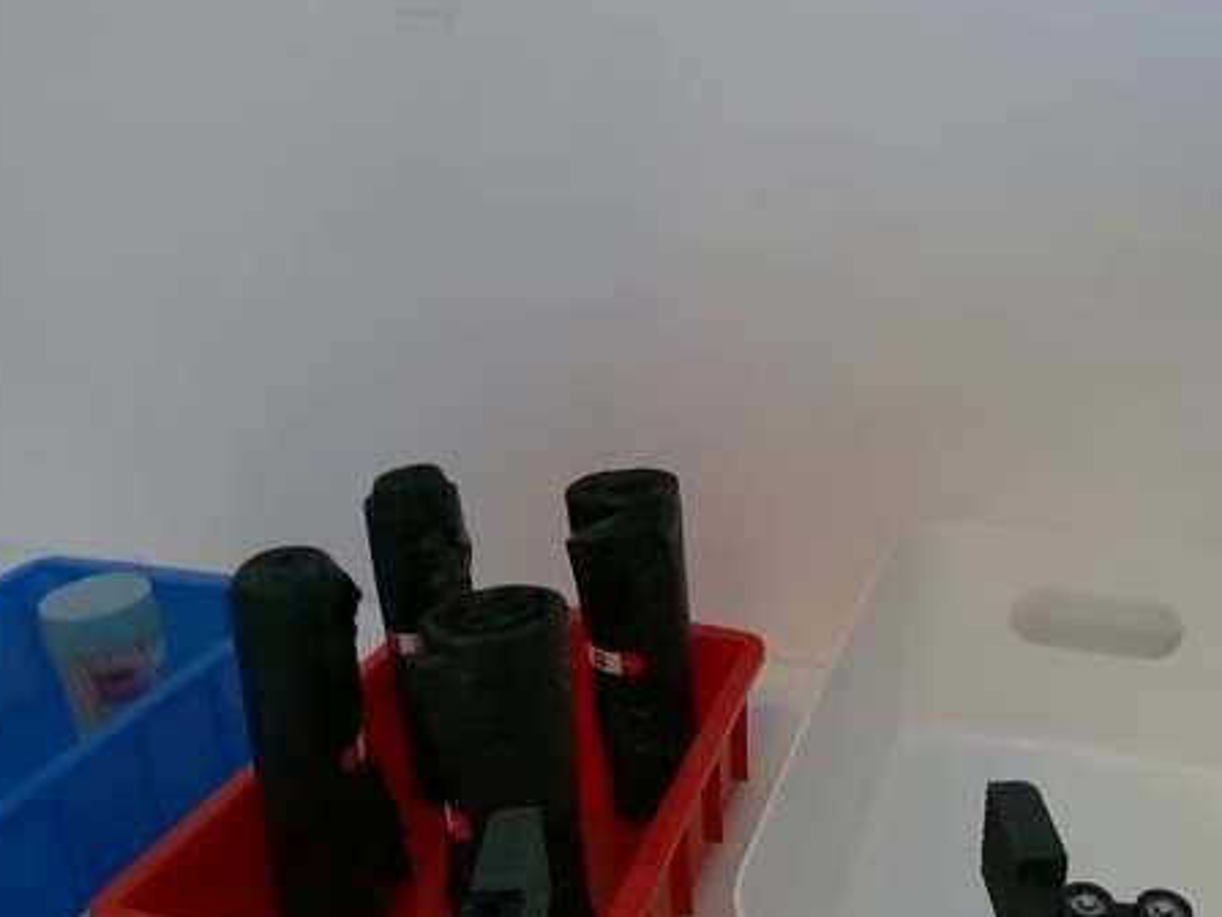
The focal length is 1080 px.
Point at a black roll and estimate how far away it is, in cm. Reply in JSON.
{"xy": [626, 514], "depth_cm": 42.5}
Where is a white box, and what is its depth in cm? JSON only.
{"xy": [1201, 727], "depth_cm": 50.1}
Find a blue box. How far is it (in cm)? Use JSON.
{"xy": [69, 806], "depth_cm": 42.5}
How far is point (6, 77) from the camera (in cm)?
62.5
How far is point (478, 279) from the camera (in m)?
0.588
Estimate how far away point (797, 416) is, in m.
0.565
